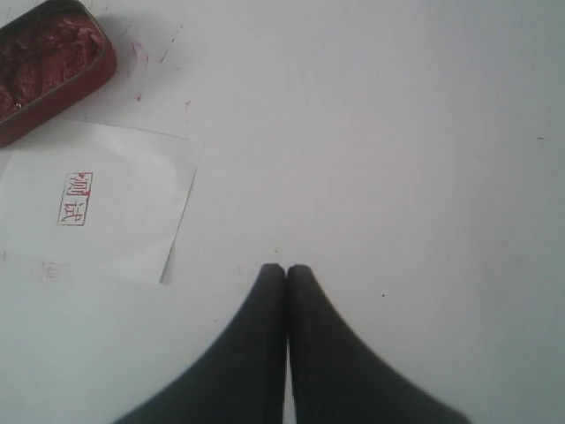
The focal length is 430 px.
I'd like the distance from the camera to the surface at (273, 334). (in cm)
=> 8.2 centimetres.
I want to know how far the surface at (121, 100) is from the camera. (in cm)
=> 33.2 centimetres.
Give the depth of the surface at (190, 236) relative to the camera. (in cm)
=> 29.0 centimetres.
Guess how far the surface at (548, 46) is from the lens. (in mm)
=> 309 millimetres.
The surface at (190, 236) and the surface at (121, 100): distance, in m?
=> 0.124 metres.
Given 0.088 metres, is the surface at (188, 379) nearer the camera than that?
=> Yes.
